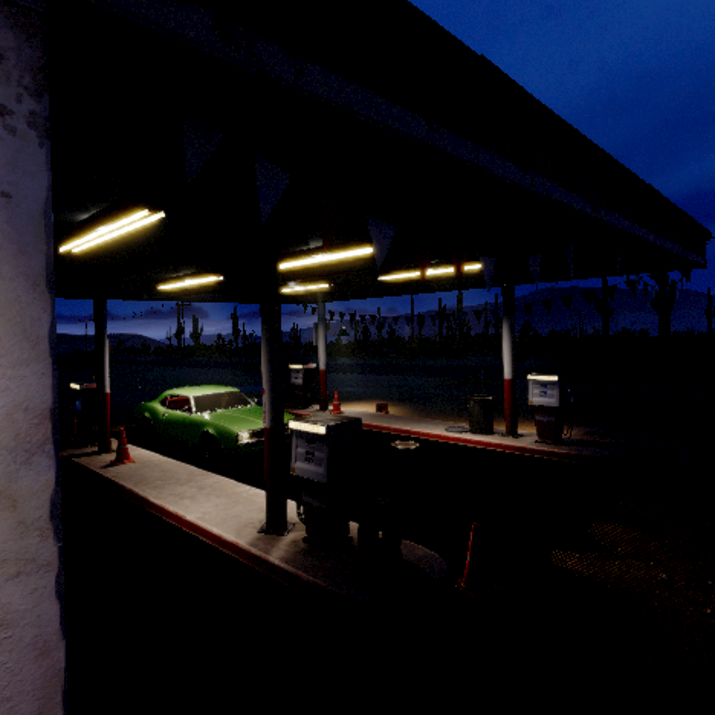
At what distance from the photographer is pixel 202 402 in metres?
11.3

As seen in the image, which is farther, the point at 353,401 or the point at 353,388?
the point at 353,388

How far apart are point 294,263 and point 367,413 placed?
7794 millimetres

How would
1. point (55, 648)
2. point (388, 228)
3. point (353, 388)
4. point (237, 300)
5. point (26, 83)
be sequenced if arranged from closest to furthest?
point (26, 83), point (55, 648), point (388, 228), point (237, 300), point (353, 388)

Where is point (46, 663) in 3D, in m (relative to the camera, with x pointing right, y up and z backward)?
(-1.04, -1.02, -1.57)

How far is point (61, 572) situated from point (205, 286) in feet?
43.4

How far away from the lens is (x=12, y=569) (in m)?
1.48

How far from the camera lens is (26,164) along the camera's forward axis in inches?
57.8

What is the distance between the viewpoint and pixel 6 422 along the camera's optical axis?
1.45 metres

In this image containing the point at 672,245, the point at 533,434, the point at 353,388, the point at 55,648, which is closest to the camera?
the point at 55,648

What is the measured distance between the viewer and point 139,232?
6636 mm

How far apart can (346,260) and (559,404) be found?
556 centimetres

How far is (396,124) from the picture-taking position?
118 inches

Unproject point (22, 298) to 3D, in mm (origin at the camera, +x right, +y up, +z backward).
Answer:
(-1091, 192, -1473)

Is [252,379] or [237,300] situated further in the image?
[252,379]

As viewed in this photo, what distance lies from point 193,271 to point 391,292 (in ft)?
26.0

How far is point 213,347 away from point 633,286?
70.4 m

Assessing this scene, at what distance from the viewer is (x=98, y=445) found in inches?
417

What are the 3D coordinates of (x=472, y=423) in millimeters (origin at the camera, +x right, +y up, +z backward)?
(2759, -1593, -12473)

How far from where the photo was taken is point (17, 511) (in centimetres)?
149

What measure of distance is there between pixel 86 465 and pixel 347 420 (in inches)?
266

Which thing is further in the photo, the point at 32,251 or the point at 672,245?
the point at 672,245

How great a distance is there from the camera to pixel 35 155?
4.88ft
